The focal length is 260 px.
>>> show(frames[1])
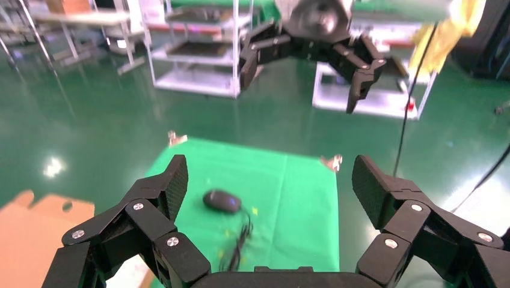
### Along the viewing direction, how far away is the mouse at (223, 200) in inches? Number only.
25.2

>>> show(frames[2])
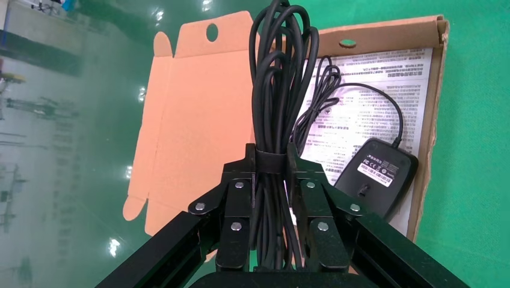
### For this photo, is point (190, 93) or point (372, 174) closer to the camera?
point (372, 174)

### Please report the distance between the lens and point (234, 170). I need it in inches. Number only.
5.4

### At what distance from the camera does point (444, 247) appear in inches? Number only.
8.8

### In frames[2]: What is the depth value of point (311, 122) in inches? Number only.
11.3

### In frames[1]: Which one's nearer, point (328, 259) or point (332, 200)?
point (328, 259)

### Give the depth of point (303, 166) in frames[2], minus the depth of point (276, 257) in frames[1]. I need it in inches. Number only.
-16.8

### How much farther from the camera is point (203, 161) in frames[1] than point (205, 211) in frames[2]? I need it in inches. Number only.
27.0

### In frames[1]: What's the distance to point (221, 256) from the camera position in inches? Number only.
22.2

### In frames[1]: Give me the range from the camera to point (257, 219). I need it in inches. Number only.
25.3

